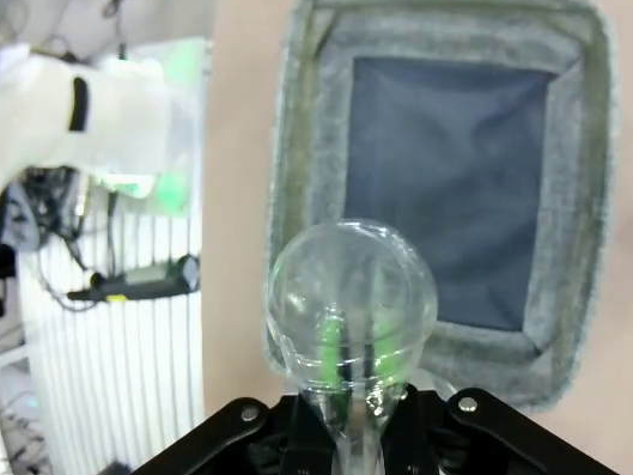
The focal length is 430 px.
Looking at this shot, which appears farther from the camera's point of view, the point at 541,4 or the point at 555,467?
the point at 541,4

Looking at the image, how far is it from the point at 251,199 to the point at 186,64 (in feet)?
0.92

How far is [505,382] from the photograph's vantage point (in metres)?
0.30

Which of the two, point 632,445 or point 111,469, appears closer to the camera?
point 632,445

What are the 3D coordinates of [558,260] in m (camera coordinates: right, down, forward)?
(0.185, 0.018, 0.301)

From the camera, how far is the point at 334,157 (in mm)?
352

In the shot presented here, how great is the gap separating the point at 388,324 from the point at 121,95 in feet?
1.48

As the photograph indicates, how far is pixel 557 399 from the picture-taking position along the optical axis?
0.25 m

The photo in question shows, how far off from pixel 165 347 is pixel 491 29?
0.57 m

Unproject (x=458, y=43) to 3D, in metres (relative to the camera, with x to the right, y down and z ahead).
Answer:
(0.111, -0.153, 0.309)

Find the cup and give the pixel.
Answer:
(353,292)

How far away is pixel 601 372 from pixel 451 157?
22.5 cm

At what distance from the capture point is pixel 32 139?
0.33m

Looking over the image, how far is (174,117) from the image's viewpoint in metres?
0.53

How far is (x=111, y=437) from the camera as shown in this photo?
67.1 centimetres

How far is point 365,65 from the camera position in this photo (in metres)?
0.34

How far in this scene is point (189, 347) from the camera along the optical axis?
1.930 feet

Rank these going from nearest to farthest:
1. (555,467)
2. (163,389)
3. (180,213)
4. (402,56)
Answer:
(555,467)
(402,56)
(180,213)
(163,389)
